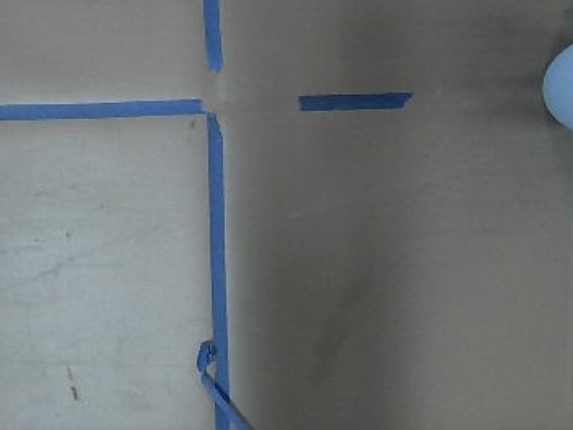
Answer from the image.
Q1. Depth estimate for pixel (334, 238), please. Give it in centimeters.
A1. 51 cm

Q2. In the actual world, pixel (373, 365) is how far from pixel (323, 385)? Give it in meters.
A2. 0.04 m

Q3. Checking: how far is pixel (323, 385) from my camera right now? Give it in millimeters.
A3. 530 mm

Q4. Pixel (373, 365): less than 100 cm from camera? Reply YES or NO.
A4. YES

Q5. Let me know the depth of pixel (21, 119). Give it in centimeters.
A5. 48 cm

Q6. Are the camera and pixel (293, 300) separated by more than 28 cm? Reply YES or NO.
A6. YES

